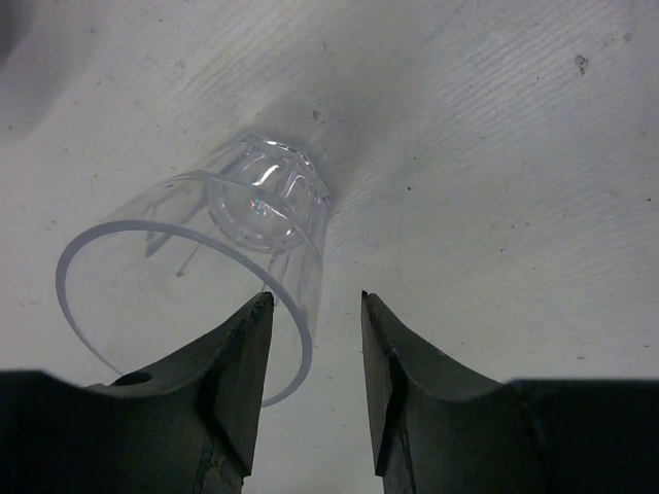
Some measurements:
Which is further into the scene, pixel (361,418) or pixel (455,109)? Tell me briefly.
Pixel (361,418) is further away.
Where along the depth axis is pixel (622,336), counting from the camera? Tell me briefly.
Roughly 21.3 centimetres from the viewpoint.
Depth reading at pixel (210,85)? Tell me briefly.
16.8 centimetres.
